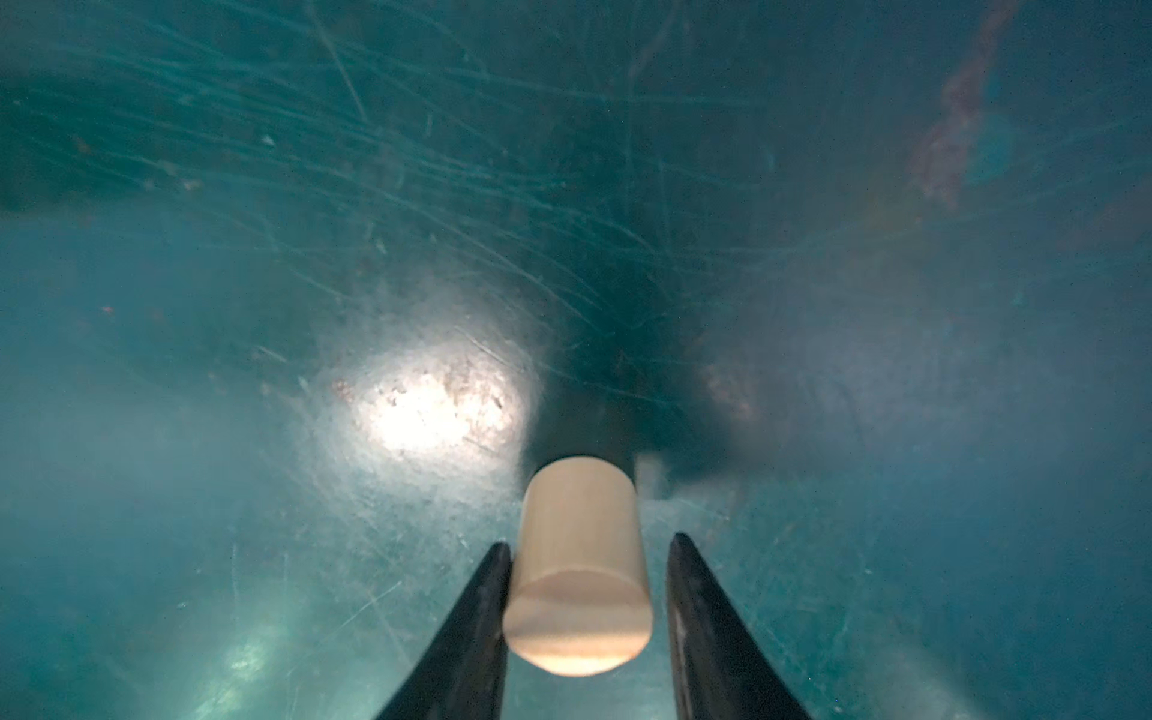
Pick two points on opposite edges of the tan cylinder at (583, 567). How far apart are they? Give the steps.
Physical size ≈ 2.3 cm
Opposite edges: (516, 555), (646, 579)
Size in pixels = √((646 - 516)² + (579 - 555)²) = 132 px
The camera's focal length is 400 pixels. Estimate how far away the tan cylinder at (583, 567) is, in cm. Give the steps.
Depth = focal length × physical size / size in pixels = 400 × 2.3 / 132 = 7.0 cm
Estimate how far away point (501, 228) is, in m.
0.083
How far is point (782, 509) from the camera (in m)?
0.108
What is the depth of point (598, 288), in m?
0.088
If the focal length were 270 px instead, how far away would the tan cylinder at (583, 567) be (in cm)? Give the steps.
Depth = focal length × physical size / size in pixels = 270 × 2.3 / 132 = 4.7 cm
